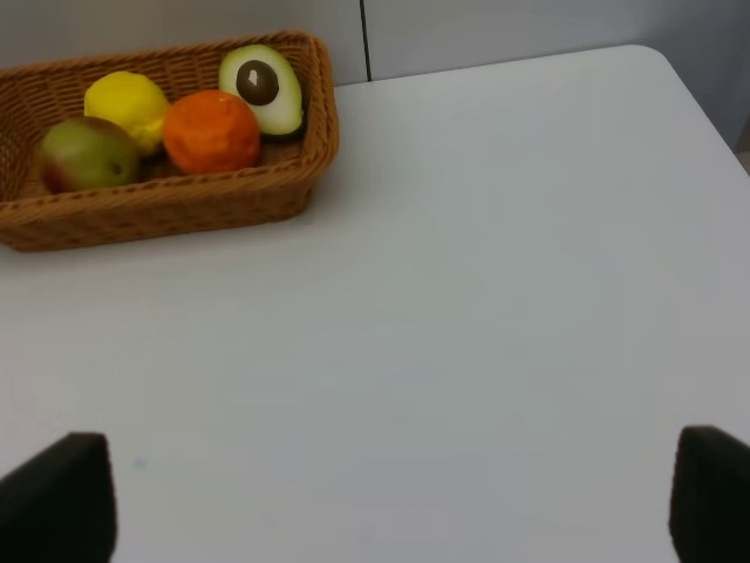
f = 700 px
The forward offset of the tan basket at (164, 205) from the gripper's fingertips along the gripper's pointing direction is 38cm.
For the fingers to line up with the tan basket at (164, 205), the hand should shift 15cm left.
